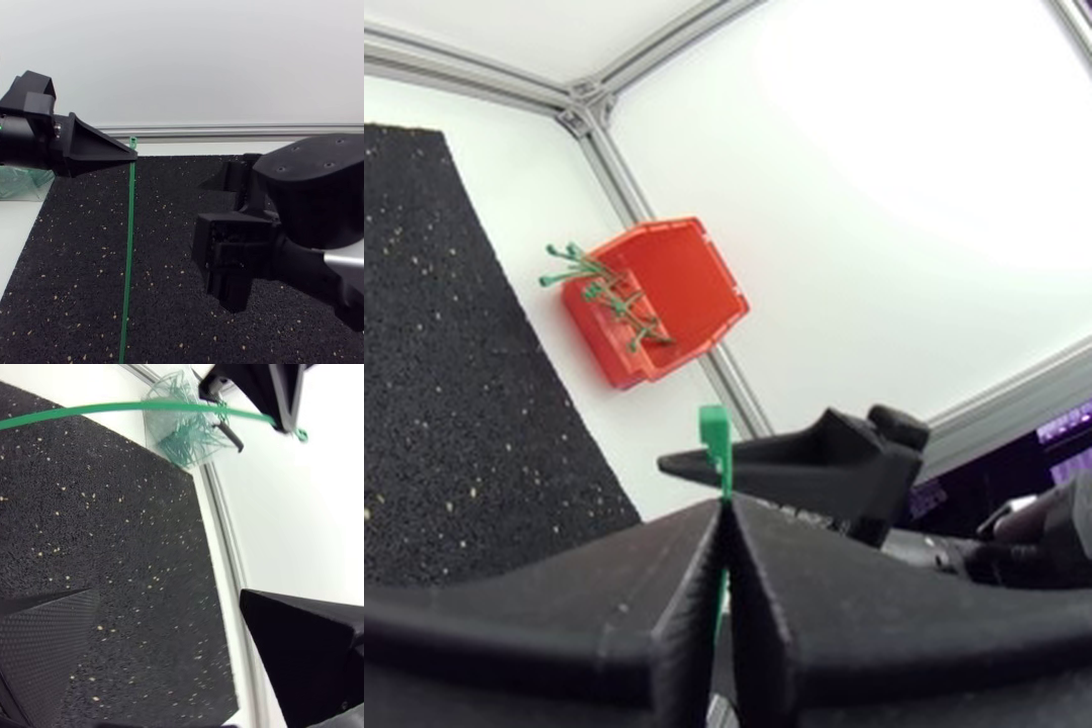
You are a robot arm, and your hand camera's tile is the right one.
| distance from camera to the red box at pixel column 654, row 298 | 76.3cm. |
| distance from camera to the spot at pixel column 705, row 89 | 79.7cm. |
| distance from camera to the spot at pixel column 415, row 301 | 38.8cm. |
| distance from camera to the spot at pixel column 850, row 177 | 77.7cm. |
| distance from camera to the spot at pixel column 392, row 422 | 32.6cm. |
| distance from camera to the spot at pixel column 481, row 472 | 37.9cm. |
